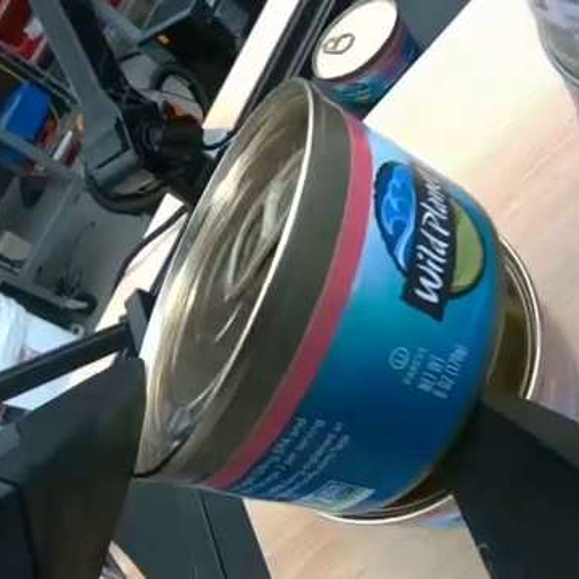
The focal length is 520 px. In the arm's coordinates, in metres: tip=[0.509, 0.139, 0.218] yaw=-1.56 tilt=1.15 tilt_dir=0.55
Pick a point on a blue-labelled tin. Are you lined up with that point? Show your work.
Blue-labelled tin: at (353, 306)
Where the gripper would land if lowered straight down: (464, 442)
Error right in the picture ≈ 0.029 m (measured in the arm's xy plane; from this camera angle, the point appears left of the landing spot)
Error up in the picture ≈ -0.001 m
Picture right, in the arm's axes = (cos(yaw), sin(yaw)) = (cos(-1.56), sin(-1.56)) = (0.011, -1.000)
Picture up, in the arm's axes = (-sin(yaw), cos(yaw)) = (1.000, 0.011)
Move = error right * picture right + error up * picture up = 0.029 * (0.011, -1.000) + (-0.001) * (1.000, 0.011) = (-0.001, -0.029) m
Target = tip + move = (0.509, 0.139) + (-0.001, -0.029) = (0.508, 0.110) m
Distance to move = sqrt((-0.001)^2 + (-0.029)^2) = 0.029 m
Lined up (within 0.02 m)? 0.029 >= 0.02, so no
